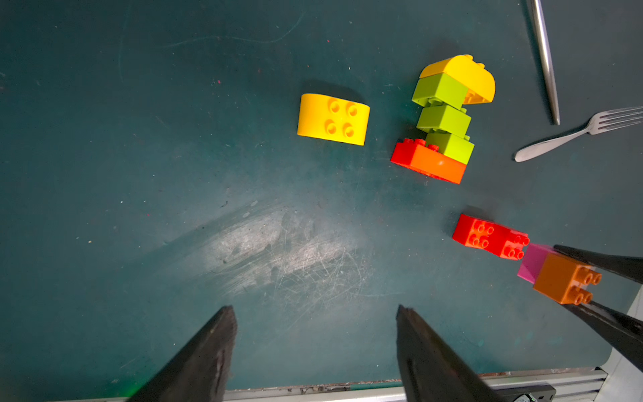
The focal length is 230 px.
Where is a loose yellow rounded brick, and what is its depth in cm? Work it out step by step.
Pixel: (333, 119)
Edges: (299, 113), (367, 124)
Span in pixels = sqrt((367 - 299)^2 + (124 - 113)^2) = 69 px
Physical span: about 5.9 cm
Distance = focal length * physical span / span in pixels = 230 * 5.9 / 69 = 19.7 cm
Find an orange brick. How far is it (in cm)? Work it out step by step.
Pixel: (566, 280)
Edges: (558, 302), (577, 260)
Span in pixels = sqrt((577 - 558)^2 + (302 - 260)^2) = 46 px
Physical span: about 3.5 cm
Distance = focal length * physical span / span in pixels = 230 * 3.5 / 46 = 17.5 cm
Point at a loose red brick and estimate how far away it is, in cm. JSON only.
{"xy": [490, 241], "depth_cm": 26.8}
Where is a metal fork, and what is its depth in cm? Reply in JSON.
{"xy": [574, 133], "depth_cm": 29.6}
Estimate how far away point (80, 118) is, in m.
0.15
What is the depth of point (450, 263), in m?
0.29
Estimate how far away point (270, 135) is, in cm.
19.3
